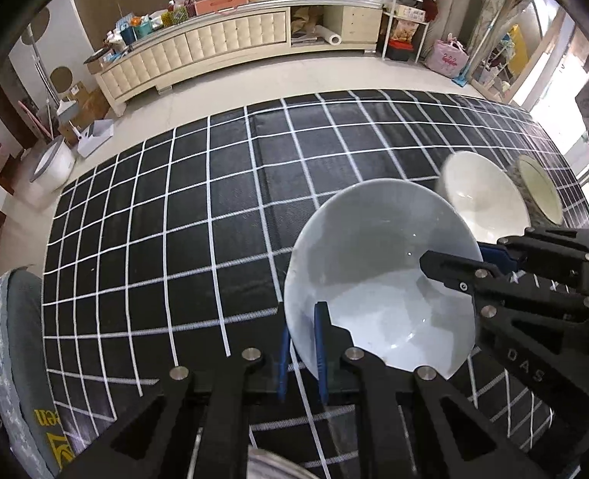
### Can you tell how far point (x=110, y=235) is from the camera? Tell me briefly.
Close to 211 mm.

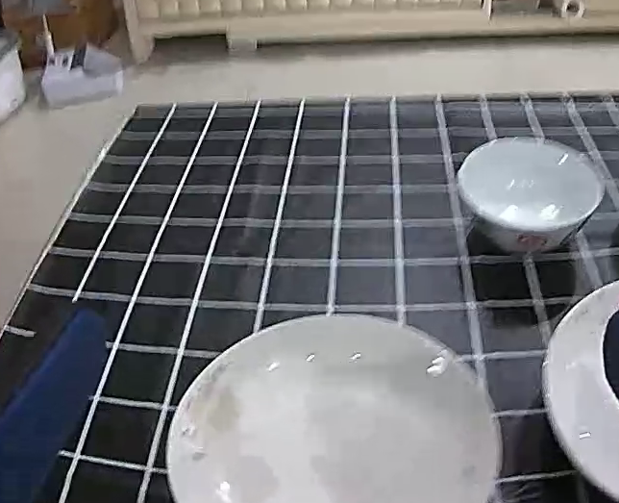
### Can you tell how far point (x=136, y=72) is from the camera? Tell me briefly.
Close to 1721 mm.

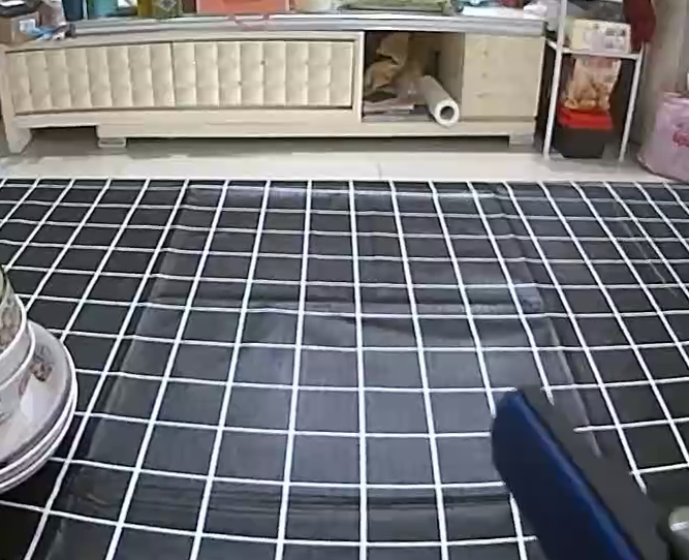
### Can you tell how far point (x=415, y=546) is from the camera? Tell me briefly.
Close to 366 mm.

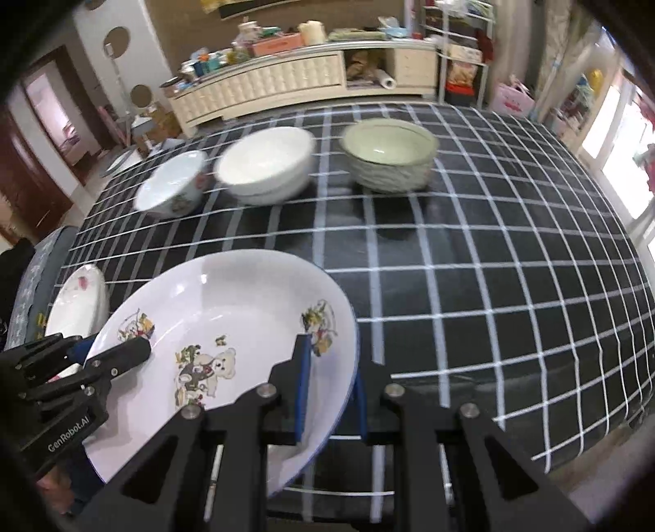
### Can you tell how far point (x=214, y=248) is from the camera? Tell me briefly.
Close to 259 mm.

